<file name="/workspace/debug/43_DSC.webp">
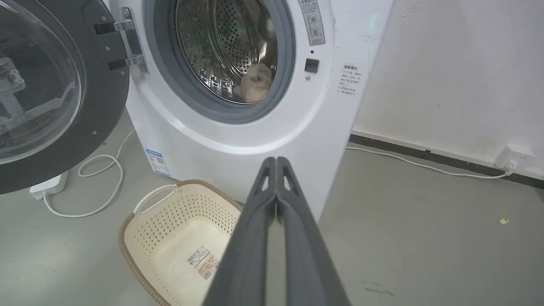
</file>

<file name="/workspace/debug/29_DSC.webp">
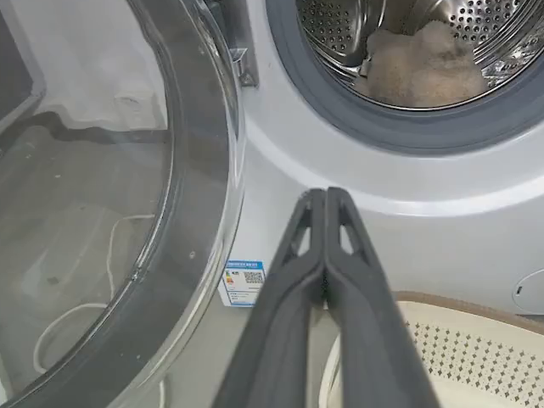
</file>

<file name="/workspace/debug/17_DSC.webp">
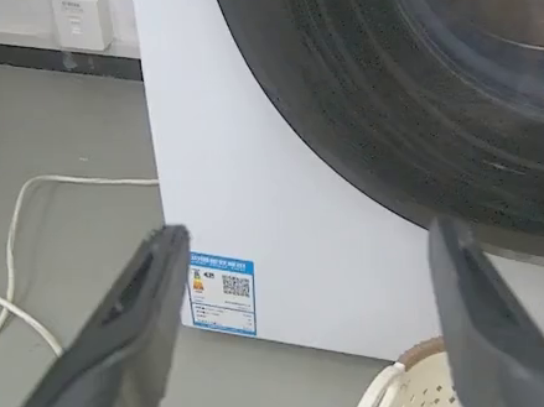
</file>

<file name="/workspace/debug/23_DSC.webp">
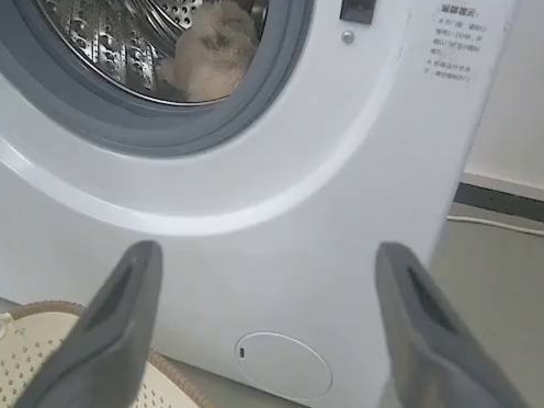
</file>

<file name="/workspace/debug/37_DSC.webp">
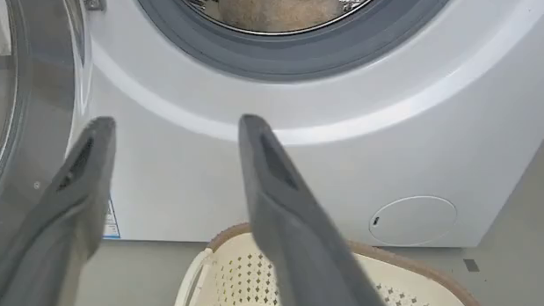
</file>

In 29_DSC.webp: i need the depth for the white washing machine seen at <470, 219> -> About 49.2 centimetres.
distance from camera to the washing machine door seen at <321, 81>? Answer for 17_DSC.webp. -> Roughly 39.3 centimetres from the viewpoint.
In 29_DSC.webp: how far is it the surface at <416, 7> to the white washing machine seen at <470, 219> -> About 42.4 centimetres.
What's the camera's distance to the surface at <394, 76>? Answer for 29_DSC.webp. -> That's 63.1 centimetres.
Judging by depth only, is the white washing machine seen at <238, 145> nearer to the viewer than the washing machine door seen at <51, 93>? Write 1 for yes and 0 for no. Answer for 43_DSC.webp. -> 0
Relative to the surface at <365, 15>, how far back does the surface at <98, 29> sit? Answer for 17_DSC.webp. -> It's 71.1 centimetres farther away.
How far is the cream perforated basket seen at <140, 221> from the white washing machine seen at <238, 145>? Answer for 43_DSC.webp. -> 30.6 centimetres or so.
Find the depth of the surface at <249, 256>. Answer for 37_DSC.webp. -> It's about 57.7 centimetres away.
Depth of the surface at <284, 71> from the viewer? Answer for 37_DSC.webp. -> The surface at <284, 71> sits about 49.0 centimetres away.
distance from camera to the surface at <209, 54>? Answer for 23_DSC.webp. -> Roughly 58.8 centimetres from the viewpoint.
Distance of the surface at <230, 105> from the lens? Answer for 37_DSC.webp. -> Roughly 50.9 centimetres.
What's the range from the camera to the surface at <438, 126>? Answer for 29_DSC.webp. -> Roughly 46.4 centimetres.
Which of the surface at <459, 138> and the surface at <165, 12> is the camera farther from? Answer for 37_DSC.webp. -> The surface at <459, 138>, it's more distant.
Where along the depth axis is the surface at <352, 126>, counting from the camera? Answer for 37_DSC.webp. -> Estimated at 53.5 centimetres.
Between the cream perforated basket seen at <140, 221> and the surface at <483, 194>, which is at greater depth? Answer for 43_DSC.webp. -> The surface at <483, 194>, it's more distant.
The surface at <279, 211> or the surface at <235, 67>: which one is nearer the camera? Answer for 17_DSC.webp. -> The nearer one is the surface at <235, 67>.
